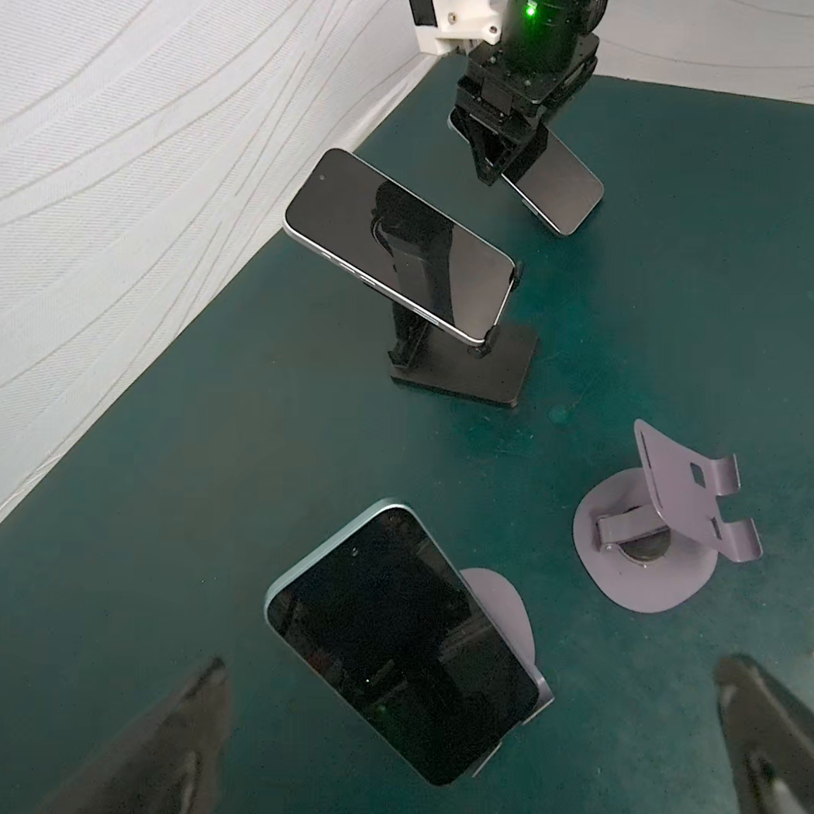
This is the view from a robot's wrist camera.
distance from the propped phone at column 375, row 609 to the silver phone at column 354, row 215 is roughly 22 cm
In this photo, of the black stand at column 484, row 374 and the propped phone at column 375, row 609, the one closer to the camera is the propped phone.
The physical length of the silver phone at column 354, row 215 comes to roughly 15 cm.
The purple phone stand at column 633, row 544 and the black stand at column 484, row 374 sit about 16 cm from each other.
